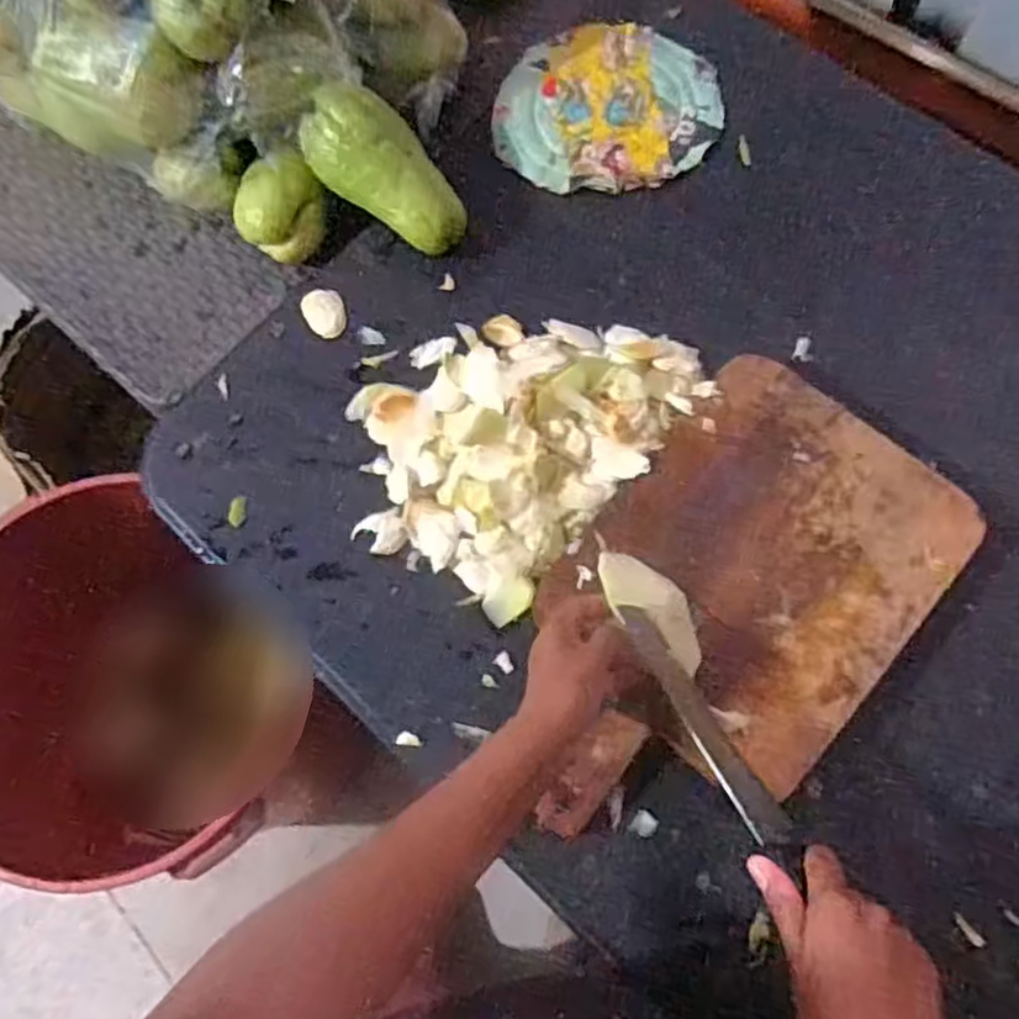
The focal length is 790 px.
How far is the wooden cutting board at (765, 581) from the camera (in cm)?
60.9
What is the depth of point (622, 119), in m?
0.761
